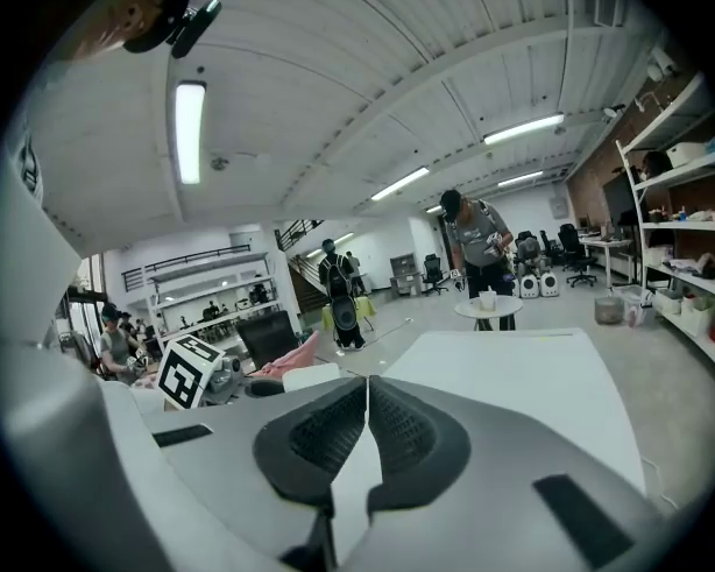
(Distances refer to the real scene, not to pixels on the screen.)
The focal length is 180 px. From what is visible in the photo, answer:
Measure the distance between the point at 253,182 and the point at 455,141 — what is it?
362.1 centimetres

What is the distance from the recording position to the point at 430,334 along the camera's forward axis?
0.744 meters

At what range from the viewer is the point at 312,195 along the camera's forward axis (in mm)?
3651

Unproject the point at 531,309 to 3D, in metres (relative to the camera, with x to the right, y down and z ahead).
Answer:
(2.799, 0.362, 2.080)

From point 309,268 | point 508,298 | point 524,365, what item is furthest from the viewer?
point 309,268

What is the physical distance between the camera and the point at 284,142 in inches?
75.03

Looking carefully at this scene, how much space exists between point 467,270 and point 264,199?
12.461ft

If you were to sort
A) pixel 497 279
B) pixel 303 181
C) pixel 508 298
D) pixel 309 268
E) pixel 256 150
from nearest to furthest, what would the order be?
pixel 508 298 < pixel 497 279 < pixel 256 150 < pixel 303 181 < pixel 309 268

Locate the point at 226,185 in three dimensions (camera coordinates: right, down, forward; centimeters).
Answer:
(-217.4, -165.3, 233.2)

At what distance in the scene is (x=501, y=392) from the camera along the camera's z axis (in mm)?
314

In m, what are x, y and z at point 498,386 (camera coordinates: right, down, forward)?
(0.361, 0.258, 0.334)

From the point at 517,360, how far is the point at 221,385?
2.249 feet

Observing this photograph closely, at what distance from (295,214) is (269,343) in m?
3.264

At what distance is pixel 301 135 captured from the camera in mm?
1866

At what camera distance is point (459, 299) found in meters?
3.838

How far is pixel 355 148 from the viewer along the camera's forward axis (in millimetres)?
2397

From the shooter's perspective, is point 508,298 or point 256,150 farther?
point 256,150

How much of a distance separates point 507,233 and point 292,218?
13.287 ft

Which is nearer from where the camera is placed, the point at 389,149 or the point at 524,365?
the point at 524,365

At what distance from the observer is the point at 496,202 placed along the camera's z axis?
14.973 feet

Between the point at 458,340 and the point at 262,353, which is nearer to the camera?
the point at 458,340

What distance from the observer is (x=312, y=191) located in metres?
3.500

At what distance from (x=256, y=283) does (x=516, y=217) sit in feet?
24.364
